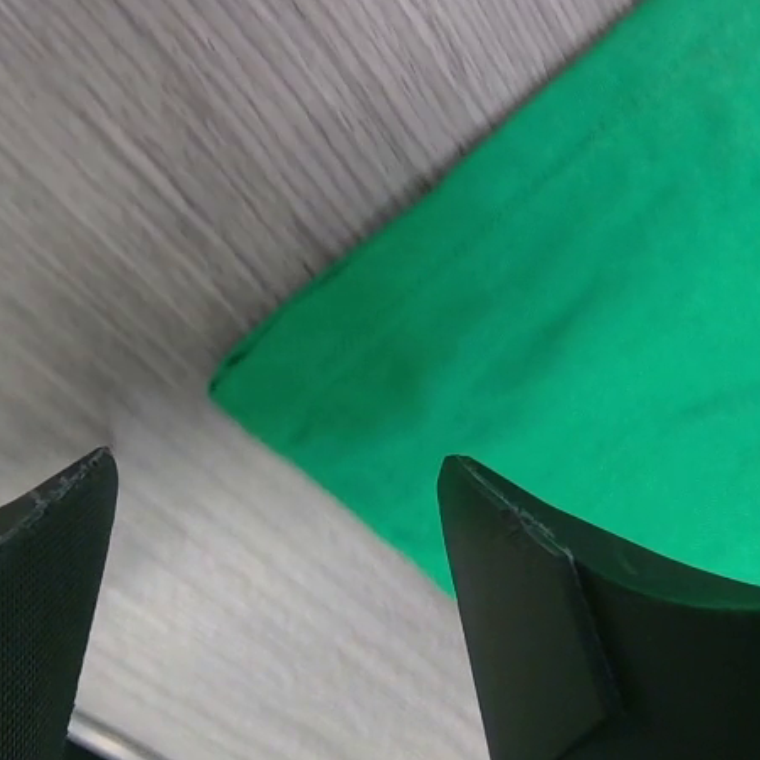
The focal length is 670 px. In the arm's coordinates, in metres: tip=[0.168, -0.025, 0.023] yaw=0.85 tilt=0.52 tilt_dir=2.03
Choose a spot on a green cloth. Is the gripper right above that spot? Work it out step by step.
Green cloth: at (597, 316)
Going straight down, the gripper lands at: (271, 447)
Error right in the image ≈ 0.081 m
Error up in the image ≈ 0.030 m
Image right, in the arm's axes = (cos(yaw), sin(yaw)) = (cos(0.85), sin(0.85)) = (0.660, 0.751)
Image up, in the arm's axes = (-sin(yaw), cos(yaw)) = (-0.751, 0.660)
Move = error right × image right + error up × image up = 0.081 × (0.660, 0.751) + 0.030 × (-0.751, 0.660) = (0.031, 0.081) m
Goal = tip + move = (0.168, -0.025) + (0.031, 0.081) = (0.199, 0.056) m
Length of the move = √(0.031² + 0.081²) = 0.087 m
Lined up (within 0.02 m)? 0.087 ≥ 0.02, so no
